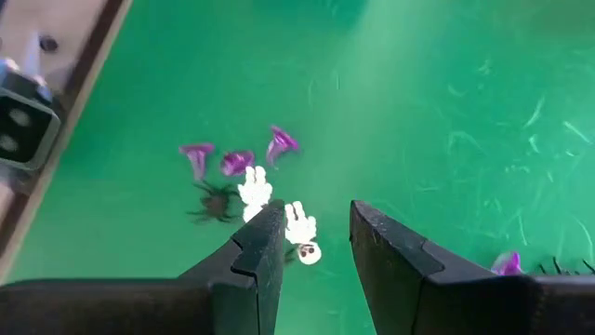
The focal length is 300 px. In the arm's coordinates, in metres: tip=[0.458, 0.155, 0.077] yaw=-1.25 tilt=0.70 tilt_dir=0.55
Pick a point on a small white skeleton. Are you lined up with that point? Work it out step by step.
Small white skeleton: at (299, 229)
Going straight down, the gripper lands at: (336, 235)
Offset right in the picture ≈ -0.021 m
Offset up in the picture ≈ 0.004 m
Picture right, in the arm's axes = (cos(yaw), sin(yaw)) = (cos(-1.25), sin(-1.25)) = (0.315, -0.949)
Picture up, in the arm's axes = (-sin(yaw), cos(yaw)) = (0.949, 0.315)
Move = offset right × picture right + offset up × picture up = -0.021 × (0.315, -0.949) + 0.004 × (0.949, 0.315) = (-0.003, 0.021) m
Target = tip + move = (0.458, 0.155) + (-0.003, 0.021) = (0.455, 0.176) m
Length of the move = √((-0.003)² + 0.021²) = 0.021 m
Lined up (within 0.02 m)? 0.021 ≥ 0.02, so no
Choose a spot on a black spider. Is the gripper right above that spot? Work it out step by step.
Black spider: at (216, 199)
Going straight down, the gripper lands at: (336, 235)
Offset right in the picture ≈ -0.074 m
Offset up in the picture ≈ 0.022 m
Picture right, in the arm's axes = (cos(yaw), sin(yaw)) = (cos(-1.25), sin(-1.25)) = (0.315, -0.949)
Picture up, in the arm's axes = (-sin(yaw), cos(yaw)) = (0.949, 0.315)
Move = offset right × picture right + offset up × picture up = -0.074 × (0.315, -0.949) + 0.022 × (0.949, 0.315) = (-0.002, 0.077) m
Target = tip + move = (0.458, 0.155) + (-0.002, 0.077) = (0.456, 0.232) m
Length of the move = √((-0.002)² + 0.077²) = 0.077 m
Lined up (within 0.02 m)? 0.077 ≥ 0.02, so no
